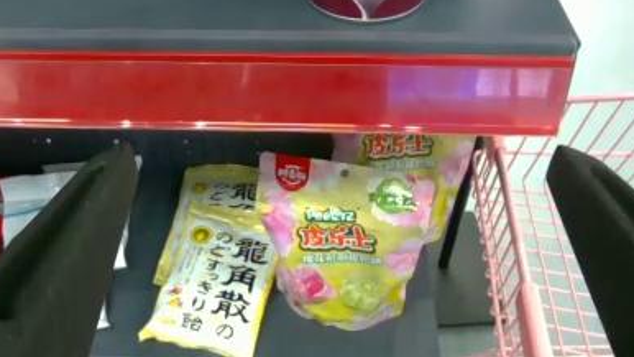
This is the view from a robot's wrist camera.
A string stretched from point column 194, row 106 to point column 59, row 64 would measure 2.8 inches.
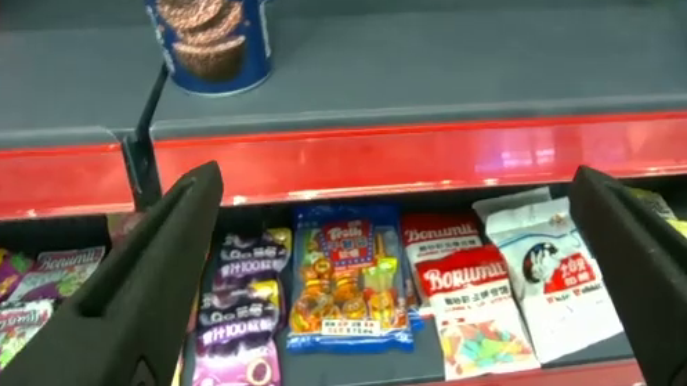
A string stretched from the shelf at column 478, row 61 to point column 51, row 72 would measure 11.3 inches.
